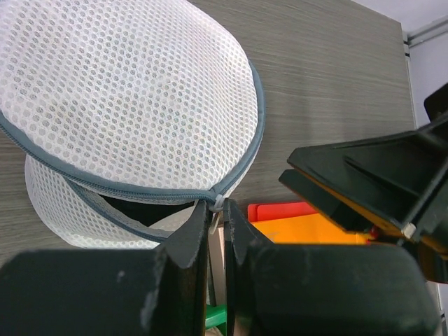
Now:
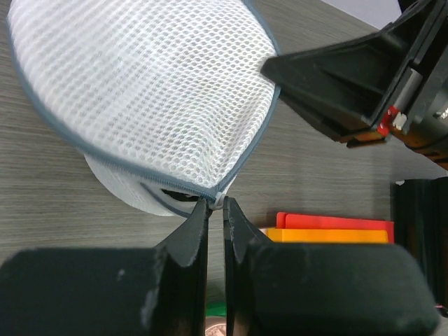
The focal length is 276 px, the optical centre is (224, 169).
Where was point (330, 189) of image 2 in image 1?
hidden
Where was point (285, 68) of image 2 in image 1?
moved
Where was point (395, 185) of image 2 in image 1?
hidden
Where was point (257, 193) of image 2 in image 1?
hidden
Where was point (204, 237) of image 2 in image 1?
on the gripper
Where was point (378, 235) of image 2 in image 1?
hidden
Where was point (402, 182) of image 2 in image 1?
hidden
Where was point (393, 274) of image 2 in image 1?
on the gripper
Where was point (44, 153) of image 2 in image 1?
out of view
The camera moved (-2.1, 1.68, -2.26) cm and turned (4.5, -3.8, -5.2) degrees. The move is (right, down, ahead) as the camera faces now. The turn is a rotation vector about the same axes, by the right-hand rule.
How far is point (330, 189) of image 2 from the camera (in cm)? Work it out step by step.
Same point in image 1: hidden, so can't triangulate
Depth ≈ 41.1 cm
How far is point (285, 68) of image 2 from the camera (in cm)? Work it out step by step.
Same point in image 1: it moved, so can't triangulate
Depth ≈ 18.8 cm
